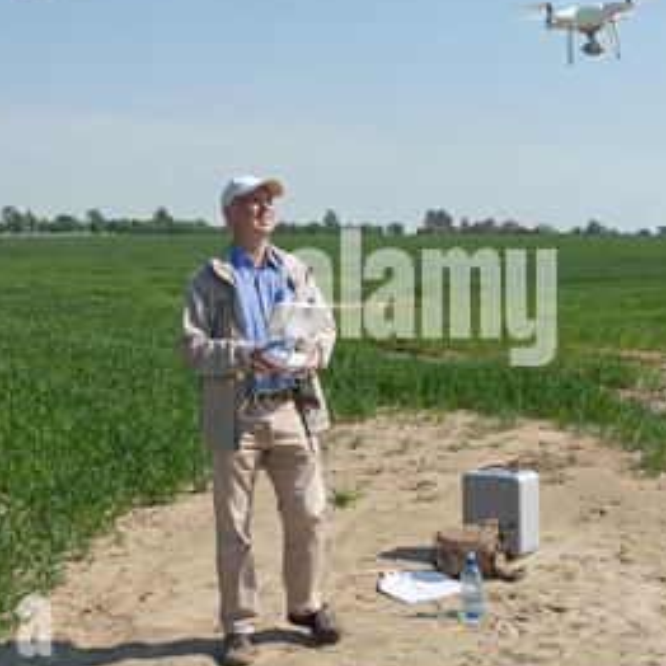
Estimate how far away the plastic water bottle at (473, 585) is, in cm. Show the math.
Opposite edges: (471, 552), (471, 619)
Physical size ≈ 36.7 cm
Size in pixels = 619 − 552 = 67 px
Focal length ≈ 900 px
Distance = focal length × physical size / size in pixels = 900 × 36.7 / 67 = 493.0 cm
